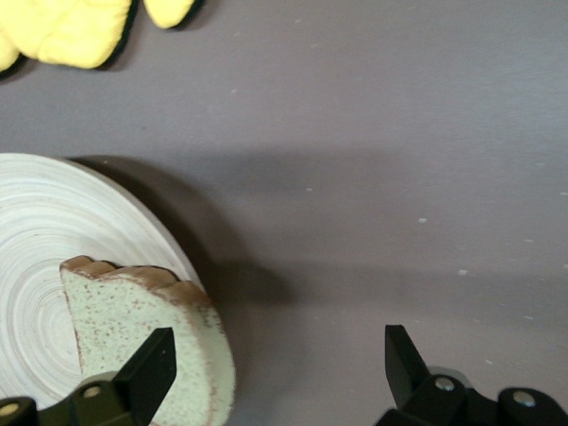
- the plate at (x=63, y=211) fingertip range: 19 centimeters.
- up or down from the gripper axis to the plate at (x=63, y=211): Up.
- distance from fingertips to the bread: 14 centimeters.
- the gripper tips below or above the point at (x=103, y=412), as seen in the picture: Above.
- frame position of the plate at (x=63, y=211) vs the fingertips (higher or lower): Higher.
